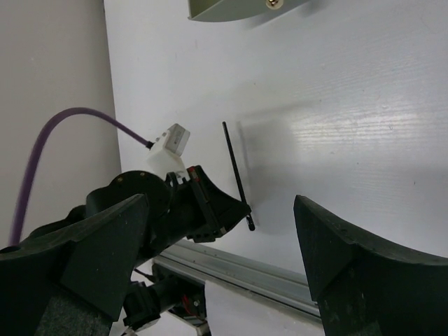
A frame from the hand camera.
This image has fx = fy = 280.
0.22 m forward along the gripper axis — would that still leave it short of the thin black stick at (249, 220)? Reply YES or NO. NO.
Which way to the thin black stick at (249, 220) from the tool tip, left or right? Right.
